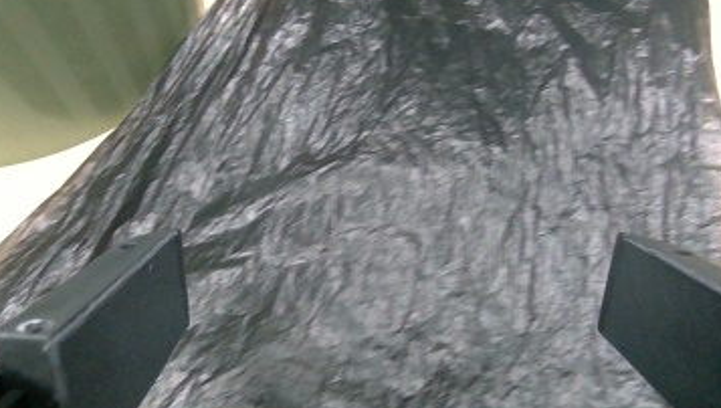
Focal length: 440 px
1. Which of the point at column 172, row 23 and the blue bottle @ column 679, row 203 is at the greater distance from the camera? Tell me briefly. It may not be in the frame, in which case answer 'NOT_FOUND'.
NOT_FOUND
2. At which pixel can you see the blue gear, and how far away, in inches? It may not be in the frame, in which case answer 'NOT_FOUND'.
NOT_FOUND
